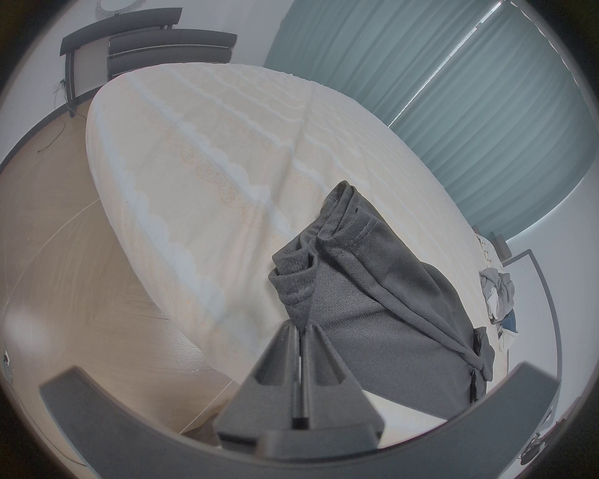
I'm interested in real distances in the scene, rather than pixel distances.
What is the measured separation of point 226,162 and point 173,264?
0.095 m

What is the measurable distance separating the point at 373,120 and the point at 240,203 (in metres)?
0.935

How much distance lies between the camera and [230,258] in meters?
0.097

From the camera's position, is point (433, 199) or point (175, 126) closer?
point (175, 126)

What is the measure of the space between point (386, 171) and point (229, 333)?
38.2 cm

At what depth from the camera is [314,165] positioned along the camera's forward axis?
186mm

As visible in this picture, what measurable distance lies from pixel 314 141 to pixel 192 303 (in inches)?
9.69

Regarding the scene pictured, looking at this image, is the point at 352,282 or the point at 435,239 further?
the point at 435,239

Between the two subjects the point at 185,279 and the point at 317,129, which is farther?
the point at 317,129

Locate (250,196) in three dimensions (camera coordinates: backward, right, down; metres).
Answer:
(-0.122, -0.037, -0.033)

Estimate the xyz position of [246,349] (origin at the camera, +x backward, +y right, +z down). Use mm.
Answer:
(-83, -31, 66)

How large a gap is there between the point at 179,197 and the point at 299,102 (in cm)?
35.7

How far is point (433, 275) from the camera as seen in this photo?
17.9cm

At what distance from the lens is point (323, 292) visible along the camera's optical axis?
11.3cm

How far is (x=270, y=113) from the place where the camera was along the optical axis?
0.212m

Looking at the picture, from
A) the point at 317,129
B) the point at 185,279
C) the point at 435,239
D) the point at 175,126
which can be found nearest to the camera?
the point at 185,279

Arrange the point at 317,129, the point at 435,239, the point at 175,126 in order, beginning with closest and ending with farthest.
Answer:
the point at 175,126
the point at 317,129
the point at 435,239

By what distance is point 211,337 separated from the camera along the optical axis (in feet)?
0.267

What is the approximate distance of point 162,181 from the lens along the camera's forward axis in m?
0.095

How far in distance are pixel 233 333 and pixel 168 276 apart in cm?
5.3

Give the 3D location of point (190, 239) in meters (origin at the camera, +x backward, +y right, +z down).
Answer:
(-0.092, -0.068, 0.000)

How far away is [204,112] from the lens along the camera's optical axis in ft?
0.484

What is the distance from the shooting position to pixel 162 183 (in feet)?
0.308
